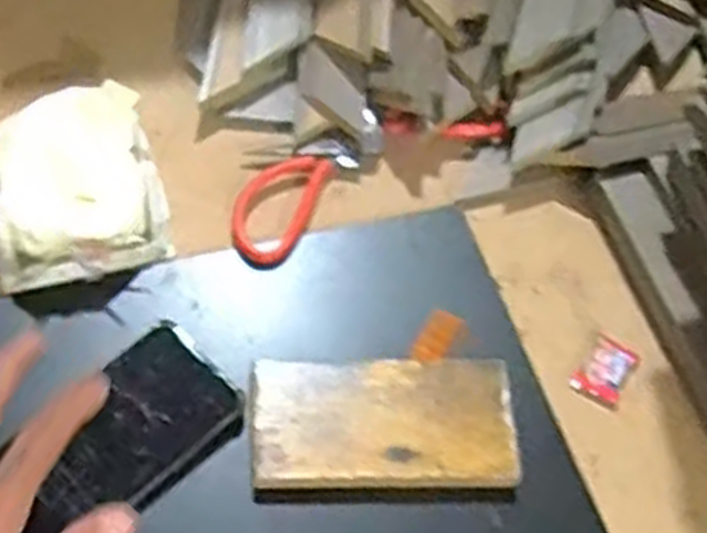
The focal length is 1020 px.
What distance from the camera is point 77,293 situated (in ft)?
2.06

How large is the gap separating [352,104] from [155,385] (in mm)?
255

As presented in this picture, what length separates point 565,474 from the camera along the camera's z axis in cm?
61.1

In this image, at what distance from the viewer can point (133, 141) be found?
63.3 centimetres

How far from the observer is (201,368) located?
597mm

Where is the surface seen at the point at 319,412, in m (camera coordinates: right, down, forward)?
(-0.020, 0.086, 0.593)

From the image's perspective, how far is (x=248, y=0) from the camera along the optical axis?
2.433 ft

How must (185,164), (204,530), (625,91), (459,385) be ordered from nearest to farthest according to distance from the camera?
1. (204,530)
2. (459,385)
3. (185,164)
4. (625,91)

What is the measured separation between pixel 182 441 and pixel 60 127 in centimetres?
21.1

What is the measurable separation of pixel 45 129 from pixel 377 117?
23.1 centimetres

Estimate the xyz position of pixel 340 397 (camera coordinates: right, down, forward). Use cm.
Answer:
(-0.8, 7.8, 60.1)

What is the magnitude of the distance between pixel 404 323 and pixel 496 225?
10.1 cm

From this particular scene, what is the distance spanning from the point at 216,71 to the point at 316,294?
17.8 cm

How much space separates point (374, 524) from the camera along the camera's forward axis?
0.57 meters

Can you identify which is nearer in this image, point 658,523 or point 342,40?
point 658,523

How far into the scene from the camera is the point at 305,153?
697 millimetres

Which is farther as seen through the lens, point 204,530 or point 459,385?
point 459,385

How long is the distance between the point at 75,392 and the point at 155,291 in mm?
168

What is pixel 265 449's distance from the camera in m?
0.58

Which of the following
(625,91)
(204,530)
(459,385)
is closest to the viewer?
(204,530)

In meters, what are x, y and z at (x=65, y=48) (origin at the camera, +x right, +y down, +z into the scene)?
(-0.212, -0.161, 0.740)

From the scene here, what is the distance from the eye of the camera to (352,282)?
0.65 m

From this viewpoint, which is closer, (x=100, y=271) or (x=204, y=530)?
(x=204, y=530)
